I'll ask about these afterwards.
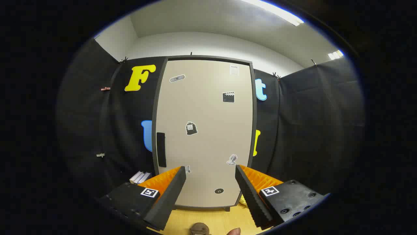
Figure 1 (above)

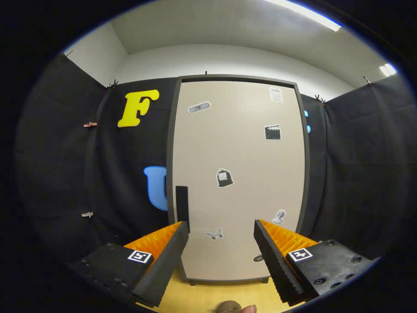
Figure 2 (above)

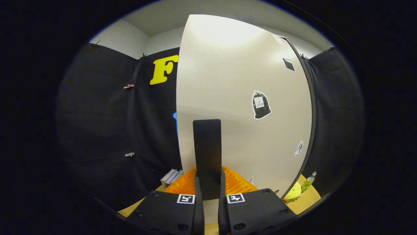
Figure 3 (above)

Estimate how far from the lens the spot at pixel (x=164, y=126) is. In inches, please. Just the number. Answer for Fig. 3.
29.0
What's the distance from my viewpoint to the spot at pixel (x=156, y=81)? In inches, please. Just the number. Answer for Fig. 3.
29.7
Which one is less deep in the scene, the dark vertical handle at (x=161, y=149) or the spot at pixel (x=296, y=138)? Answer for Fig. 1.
dark vertical handle at (x=161, y=149)
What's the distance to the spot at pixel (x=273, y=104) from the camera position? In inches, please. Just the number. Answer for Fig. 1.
38.2
